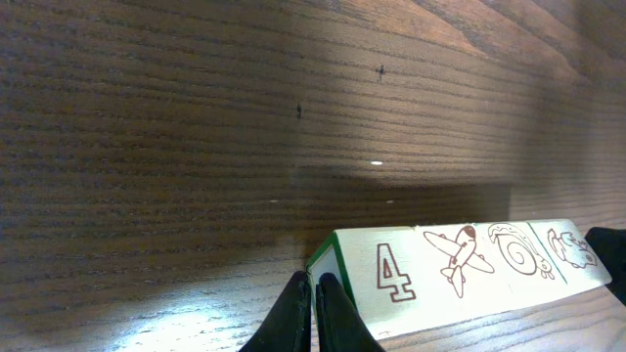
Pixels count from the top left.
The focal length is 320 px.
A string stretched from the spot at column 406, row 149 to the spot at column 169, row 39 would measure 9 centimeters.
The actual distance between the spot at column 408, row 207 and the spot at column 312, row 197 is close to 5 centimeters.
The distance from the camera to the spot at column 462, row 186 comes out to 15 centimeters.
The scene depth at the spot at column 363, row 20 is 12 centimeters.
